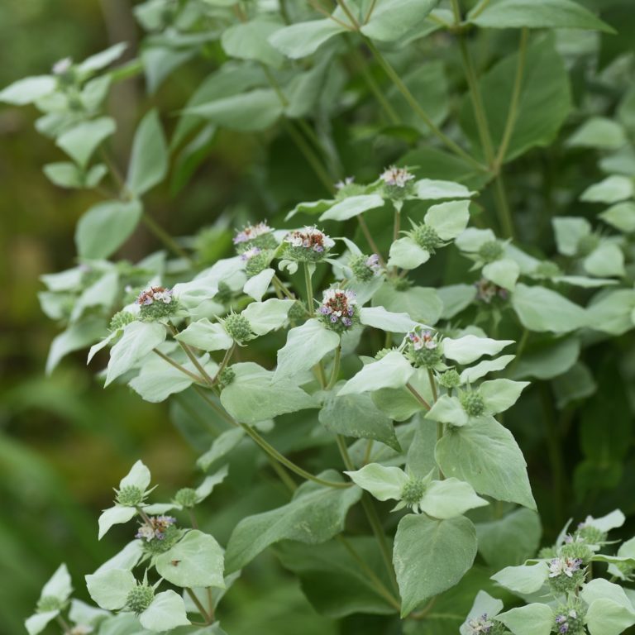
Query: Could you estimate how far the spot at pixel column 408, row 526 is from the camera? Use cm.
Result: Along the camera's viewing axis, the spot at pixel column 408, row 526 is 38.5 centimeters out.
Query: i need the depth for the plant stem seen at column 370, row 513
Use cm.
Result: Looking through the camera, the plant stem seen at column 370, row 513 is about 44.1 centimeters away.
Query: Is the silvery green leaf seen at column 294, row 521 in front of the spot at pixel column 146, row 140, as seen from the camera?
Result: yep
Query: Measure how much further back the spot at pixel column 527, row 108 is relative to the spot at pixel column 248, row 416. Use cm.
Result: Compared with the spot at pixel column 248, row 416, the spot at pixel column 527, row 108 is farther from the lens by 14.0 centimeters.
